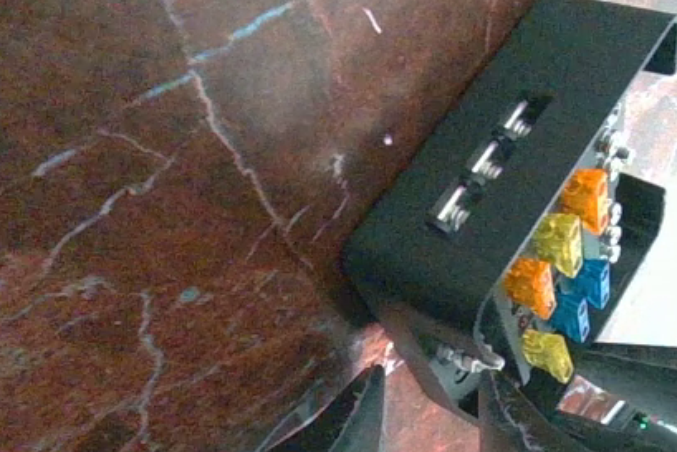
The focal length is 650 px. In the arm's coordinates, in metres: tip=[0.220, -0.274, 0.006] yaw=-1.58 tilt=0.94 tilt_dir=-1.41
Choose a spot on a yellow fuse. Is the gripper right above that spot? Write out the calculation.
Yellow fuse: pixel (543, 348)
Where the gripper would land: (401, 370)
Offset right in the image: about 0.030 m
Offset up in the image: about -0.005 m, after correcting for the viewing angle (in raw pixels, the point is above the landing spot)
Image right, in the arm's axes = (cos(yaw), sin(yaw)) = (cos(-1.58), sin(-1.58)) = (-0.009, -1.000)
Image up, in the arm's axes = (-sin(yaw), cos(yaw)) = (1.000, -0.009)
Move = offset right * image right + offset up * image up = 0.030 * (-0.009, -1.000) + (-0.005) * (1.000, -0.009) = (-0.005, -0.030) m
New position = tip + move = (0.220, -0.274) + (-0.005, -0.030) = (0.215, -0.304) m
Length of the move = sqrt((-0.005)^2 + (-0.030)^2) = 0.030 m
Lined up (within 0.02 m)? 0.030 >= 0.02, so no
